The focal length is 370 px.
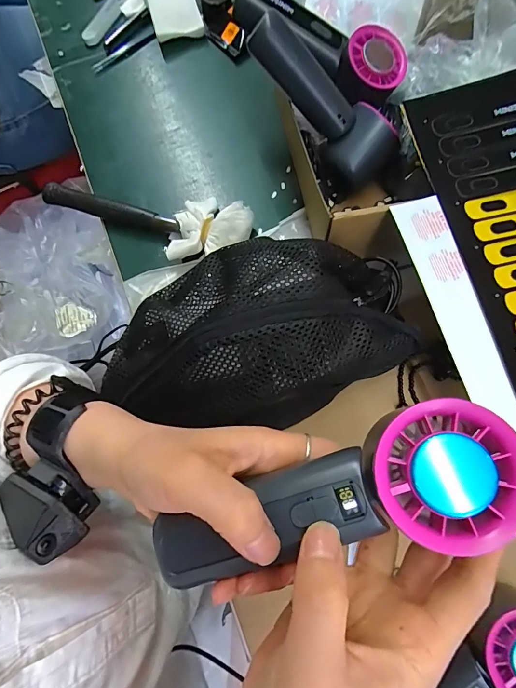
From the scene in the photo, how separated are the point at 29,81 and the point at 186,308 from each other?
40.2 centimetres

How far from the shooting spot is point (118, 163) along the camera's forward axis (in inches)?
16.31

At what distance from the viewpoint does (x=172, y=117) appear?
1.385 ft

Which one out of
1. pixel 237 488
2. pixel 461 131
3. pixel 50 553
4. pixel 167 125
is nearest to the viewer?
pixel 237 488

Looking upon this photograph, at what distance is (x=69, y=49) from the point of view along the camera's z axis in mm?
457

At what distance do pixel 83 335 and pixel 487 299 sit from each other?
0.552m

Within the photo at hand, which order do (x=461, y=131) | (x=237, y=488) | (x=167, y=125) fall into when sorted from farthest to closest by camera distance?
1. (x=167, y=125)
2. (x=461, y=131)
3. (x=237, y=488)

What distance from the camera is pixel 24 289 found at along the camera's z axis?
63.0 centimetres

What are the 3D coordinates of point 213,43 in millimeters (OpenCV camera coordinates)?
(-53, -357, 450)

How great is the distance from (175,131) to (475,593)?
465 millimetres

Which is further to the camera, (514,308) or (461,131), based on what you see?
(461,131)

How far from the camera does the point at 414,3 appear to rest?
35.8cm

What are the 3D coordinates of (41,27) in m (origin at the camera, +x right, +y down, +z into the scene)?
(-0.270, -0.393, 0.470)

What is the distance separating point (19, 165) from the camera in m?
0.678

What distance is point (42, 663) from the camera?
183mm

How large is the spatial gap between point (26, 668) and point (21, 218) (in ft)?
2.334

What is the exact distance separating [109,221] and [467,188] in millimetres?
321

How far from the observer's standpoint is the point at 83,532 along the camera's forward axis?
209 mm

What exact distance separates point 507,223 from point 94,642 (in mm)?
387

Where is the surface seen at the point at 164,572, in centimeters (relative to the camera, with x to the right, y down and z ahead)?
(-4.1, 10.1, 16.0)

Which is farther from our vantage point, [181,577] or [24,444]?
[24,444]

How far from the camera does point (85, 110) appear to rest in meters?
0.431

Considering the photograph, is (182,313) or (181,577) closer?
(181,577)
